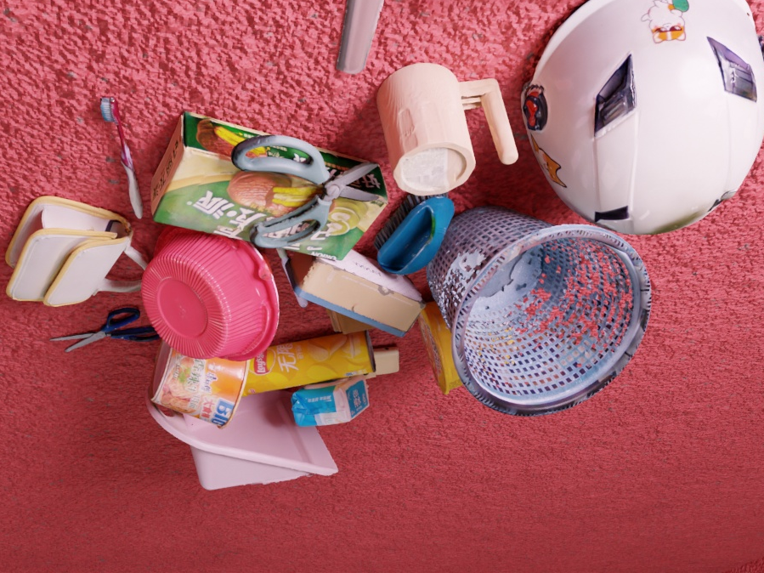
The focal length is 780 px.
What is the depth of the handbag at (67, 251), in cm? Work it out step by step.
Opposite edges: (5, 261), (145, 261)
True size parallel to the image plane: about 17.2 cm
Size in pixels = 145 - 5 = 140 px
Depth = focal length * true size / size in pixels = 780 * 17.2 / 140 = 95.8 cm
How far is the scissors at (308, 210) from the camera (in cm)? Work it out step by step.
Opposite edges: (234, 165), (377, 165)
True size parallel to the image plane: about 14.6 cm
Size in pixels = 377 - 234 = 143 px
Depth = focal length * true size / size in pixels = 780 * 14.6 / 143 = 79.6 cm
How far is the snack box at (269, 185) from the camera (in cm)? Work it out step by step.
Opposite edges: (159, 162), (378, 216)
True size parallel to the image plane: about 24.8 cm
Size in pixels = sqrt((378 - 159)^2 + (216 - 162)^2) = 226 px
Depth = focal length * true size / size in pixels = 780 * 24.8 / 226 = 85.6 cm
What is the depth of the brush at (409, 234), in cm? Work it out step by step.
Opposite edges: (444, 194), (388, 272)
True size parallel to the image plane: about 11.6 cm
Size in pixels = sqrt((444 - 388)^2 + (272 - 194)^2) = 96 px
Depth = focal length * true size / size in pixels = 780 * 11.6 / 96 = 94.2 cm
